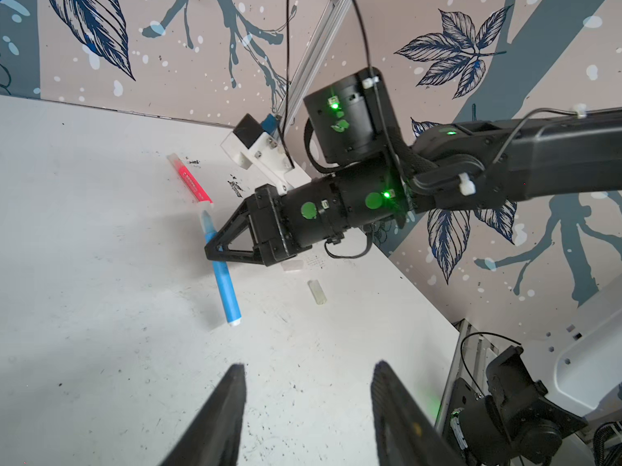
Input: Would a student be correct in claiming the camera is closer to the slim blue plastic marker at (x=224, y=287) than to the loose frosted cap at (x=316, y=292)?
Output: yes
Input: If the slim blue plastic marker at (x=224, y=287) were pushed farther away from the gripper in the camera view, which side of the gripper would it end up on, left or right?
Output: left
